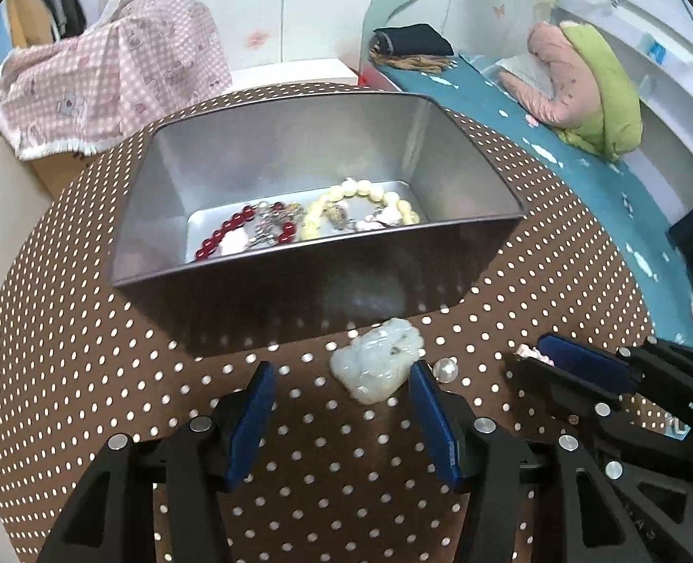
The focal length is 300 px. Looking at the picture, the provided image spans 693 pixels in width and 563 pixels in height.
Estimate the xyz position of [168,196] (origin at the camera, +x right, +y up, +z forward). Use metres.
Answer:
(-0.090, 0.044, 0.129)

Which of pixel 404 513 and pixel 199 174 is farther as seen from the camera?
pixel 199 174

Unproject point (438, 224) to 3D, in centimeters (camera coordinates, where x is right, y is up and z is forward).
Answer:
(2.7, 1.7, 8.5)

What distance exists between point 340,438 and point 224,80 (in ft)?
4.131

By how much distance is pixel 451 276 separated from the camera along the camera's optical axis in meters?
0.118

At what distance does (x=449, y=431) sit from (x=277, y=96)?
31.5 centimetres

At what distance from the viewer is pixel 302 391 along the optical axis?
0.124 metres

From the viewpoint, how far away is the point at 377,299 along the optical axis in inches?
4.72

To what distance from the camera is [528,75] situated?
0.923 m

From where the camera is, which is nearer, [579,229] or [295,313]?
[295,313]

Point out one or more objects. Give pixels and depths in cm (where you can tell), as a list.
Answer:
- pale jade pendant (378, 360): 12.5 cm
- cream bead bracelet (368, 200)
- dark metal box (315, 278): 9.3 cm
- pink checked cloth (112, 89)
- pearl (446, 371): 12.6 cm
- red bead bracelet (228, 234)

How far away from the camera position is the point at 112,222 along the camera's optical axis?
0.545 feet

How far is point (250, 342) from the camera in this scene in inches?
4.93

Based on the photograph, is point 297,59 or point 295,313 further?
point 297,59

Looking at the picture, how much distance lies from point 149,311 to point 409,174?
0.536 ft

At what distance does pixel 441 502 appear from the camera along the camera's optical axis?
0.100 m

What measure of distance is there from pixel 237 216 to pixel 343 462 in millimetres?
139

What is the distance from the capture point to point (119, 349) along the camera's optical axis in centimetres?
12.3
